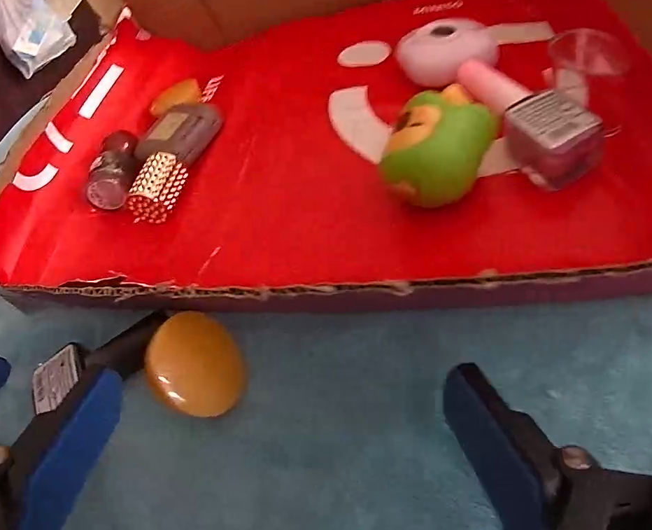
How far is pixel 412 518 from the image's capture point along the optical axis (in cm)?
10.7

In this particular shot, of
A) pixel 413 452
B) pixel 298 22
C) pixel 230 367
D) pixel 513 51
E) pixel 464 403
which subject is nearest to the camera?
pixel 464 403

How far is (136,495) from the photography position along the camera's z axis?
134 millimetres

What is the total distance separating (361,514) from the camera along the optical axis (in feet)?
0.368

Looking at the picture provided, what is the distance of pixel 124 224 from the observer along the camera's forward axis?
0.738 ft

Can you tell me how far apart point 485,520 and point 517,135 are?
0.133 metres

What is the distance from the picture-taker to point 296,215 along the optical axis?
18.3cm

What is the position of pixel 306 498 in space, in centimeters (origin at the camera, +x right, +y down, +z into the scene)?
(-0.4, 7.3, 12.0)

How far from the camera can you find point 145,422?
0.152m

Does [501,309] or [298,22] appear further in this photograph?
[298,22]

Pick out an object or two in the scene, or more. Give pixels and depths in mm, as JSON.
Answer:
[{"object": "cardboard tray", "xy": [349, 293], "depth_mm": 110}]

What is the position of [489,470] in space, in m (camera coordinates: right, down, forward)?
(0.037, 0.045, 0.082)

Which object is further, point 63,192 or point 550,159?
point 63,192

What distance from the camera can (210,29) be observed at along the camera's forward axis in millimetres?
316

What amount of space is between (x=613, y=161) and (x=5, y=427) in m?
0.320

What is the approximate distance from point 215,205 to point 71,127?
153mm

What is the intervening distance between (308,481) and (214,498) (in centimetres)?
3.4

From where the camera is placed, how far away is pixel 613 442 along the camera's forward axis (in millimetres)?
97
